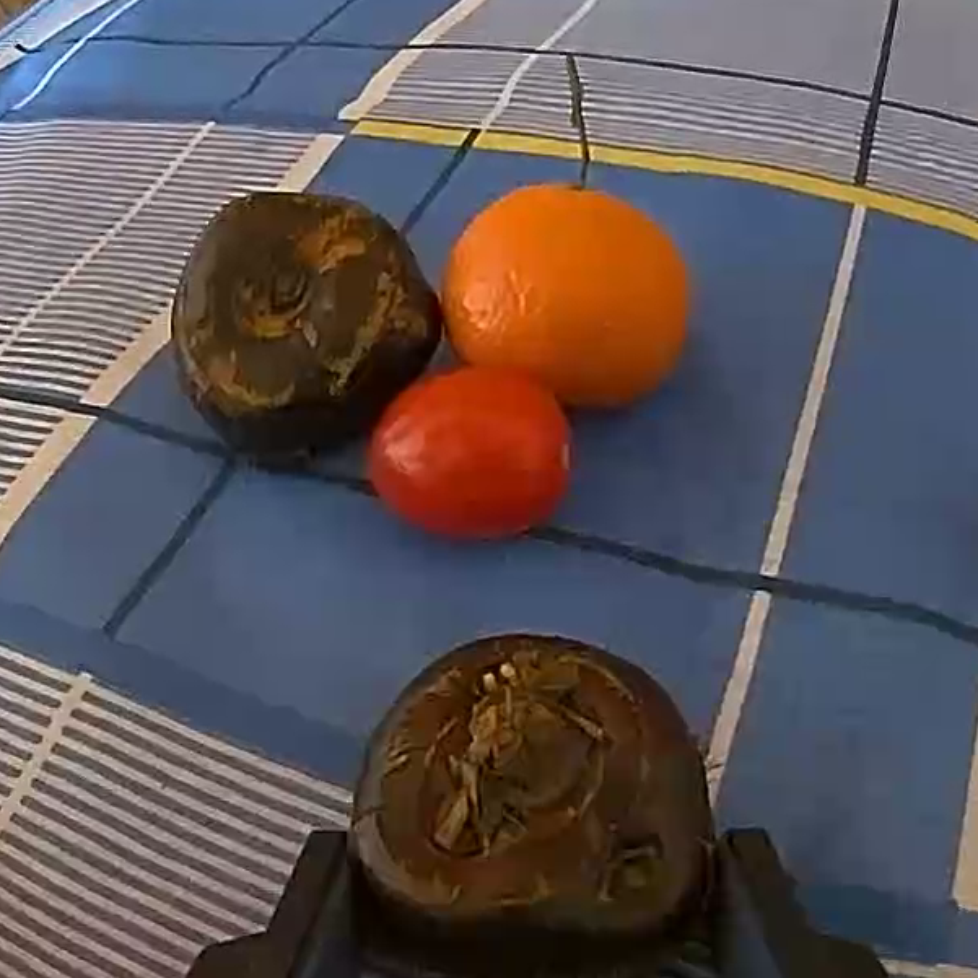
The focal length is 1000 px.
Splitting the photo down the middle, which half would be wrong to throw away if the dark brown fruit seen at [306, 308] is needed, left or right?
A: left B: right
A

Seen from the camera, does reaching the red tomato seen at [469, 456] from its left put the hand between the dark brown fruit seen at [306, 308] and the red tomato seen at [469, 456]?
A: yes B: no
A

